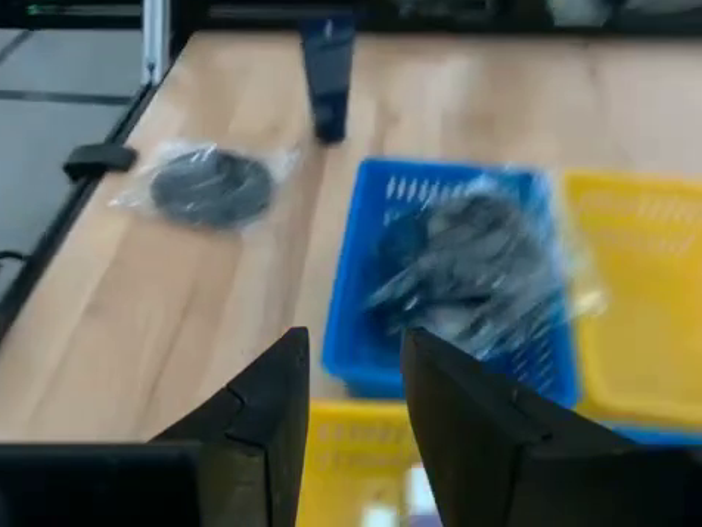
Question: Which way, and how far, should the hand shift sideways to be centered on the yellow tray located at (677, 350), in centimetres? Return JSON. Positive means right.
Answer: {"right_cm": 20.2}

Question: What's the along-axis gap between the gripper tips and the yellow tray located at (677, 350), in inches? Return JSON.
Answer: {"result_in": 5.6}

